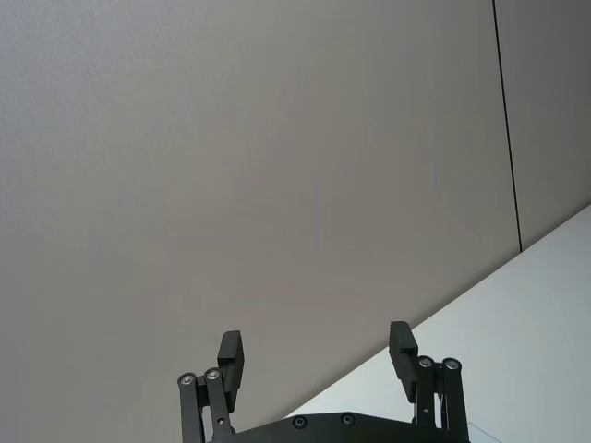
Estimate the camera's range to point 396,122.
40.1cm.
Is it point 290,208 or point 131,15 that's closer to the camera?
Point 131,15.
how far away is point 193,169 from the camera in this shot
30.0cm.
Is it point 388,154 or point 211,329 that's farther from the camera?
Point 388,154.
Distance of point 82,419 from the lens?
28.3cm.
